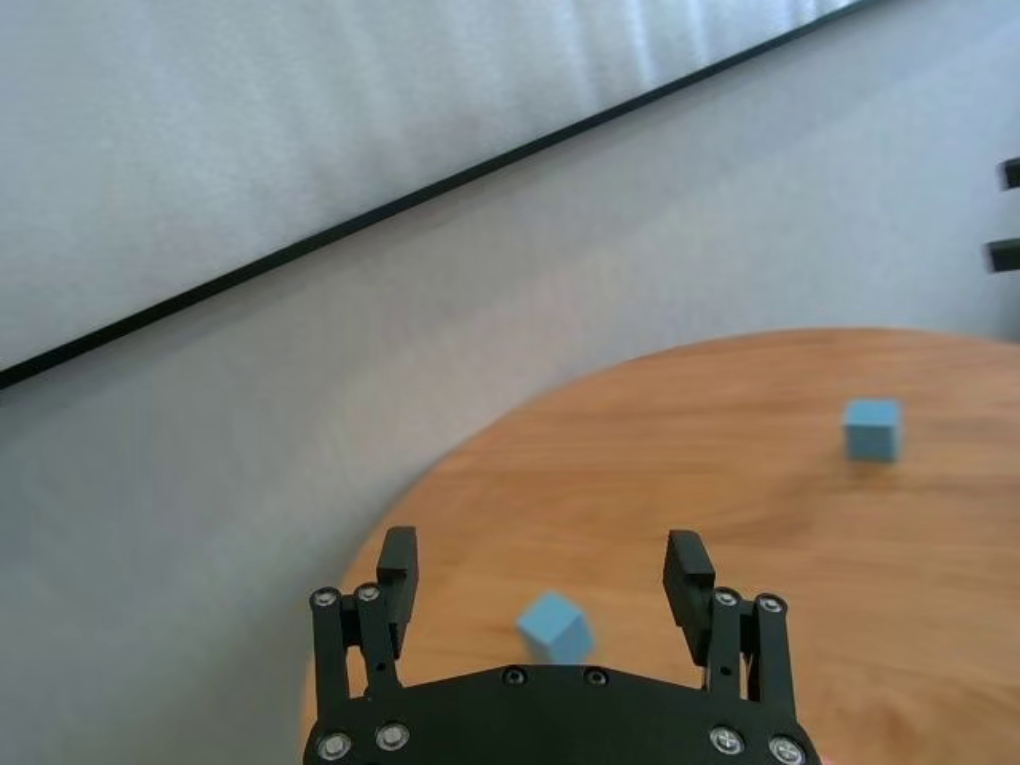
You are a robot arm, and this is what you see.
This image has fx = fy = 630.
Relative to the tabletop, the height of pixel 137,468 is 13.9 cm.
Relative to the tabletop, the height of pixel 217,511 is 7.3 cm.
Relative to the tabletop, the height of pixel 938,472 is 0.0 cm.
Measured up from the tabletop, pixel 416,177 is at 25.7 cm.
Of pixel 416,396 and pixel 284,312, pixel 284,312 is higher.
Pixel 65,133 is 36.6 cm above the tabletop.
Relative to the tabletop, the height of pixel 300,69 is 36.1 cm.
